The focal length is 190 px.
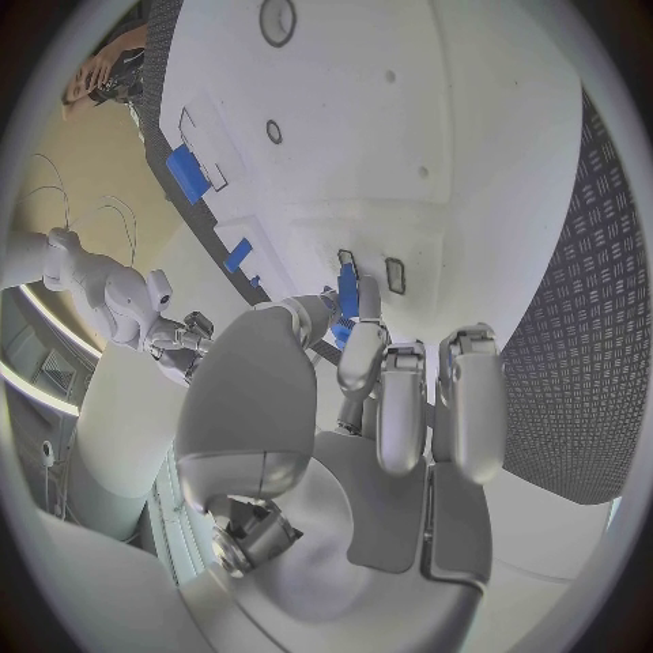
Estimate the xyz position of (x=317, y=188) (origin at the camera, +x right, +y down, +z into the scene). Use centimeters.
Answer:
(-0.8, -6.5, 9.7)

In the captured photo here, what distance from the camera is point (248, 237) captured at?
0.637 ft

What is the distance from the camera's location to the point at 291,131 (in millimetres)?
77

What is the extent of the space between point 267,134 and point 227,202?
13.8cm

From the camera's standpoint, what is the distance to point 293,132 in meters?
0.077

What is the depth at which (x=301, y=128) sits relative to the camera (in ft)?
0.238

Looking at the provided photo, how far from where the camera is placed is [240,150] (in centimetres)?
11.3

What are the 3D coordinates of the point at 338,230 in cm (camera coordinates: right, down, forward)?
(0.4, -5.0, 11.4)

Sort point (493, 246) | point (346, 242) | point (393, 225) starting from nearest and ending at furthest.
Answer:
point (493, 246)
point (393, 225)
point (346, 242)

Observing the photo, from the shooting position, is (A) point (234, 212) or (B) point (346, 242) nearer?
(B) point (346, 242)

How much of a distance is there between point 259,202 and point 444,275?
16.0cm

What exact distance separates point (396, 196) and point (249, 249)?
18.5 cm

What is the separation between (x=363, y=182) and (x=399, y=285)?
5.4 cm

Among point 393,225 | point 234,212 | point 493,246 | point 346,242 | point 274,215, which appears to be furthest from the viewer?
point 234,212

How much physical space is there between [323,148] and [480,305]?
0.356 ft

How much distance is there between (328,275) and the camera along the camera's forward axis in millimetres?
164

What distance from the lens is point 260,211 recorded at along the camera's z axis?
163 millimetres

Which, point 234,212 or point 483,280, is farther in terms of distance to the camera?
point 234,212

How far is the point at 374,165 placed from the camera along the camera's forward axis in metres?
0.068

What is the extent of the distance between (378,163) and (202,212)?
38.1 centimetres

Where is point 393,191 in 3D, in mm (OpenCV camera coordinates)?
(28, -49, 72)

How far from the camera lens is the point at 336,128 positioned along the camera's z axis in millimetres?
64
